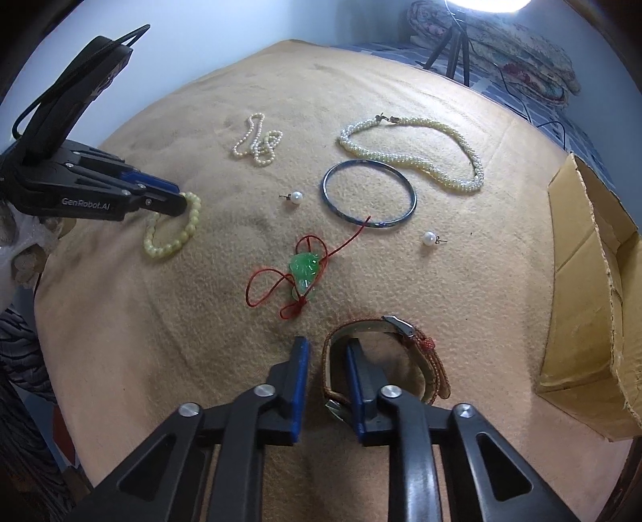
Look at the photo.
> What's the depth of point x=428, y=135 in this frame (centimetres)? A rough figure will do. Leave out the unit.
21
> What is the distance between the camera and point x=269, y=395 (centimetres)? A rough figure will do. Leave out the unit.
7
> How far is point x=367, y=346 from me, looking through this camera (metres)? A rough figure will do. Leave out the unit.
0.12
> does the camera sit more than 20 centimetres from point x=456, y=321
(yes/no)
No.
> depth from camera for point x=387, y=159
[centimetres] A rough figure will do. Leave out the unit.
18
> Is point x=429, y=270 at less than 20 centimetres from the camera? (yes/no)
Yes.
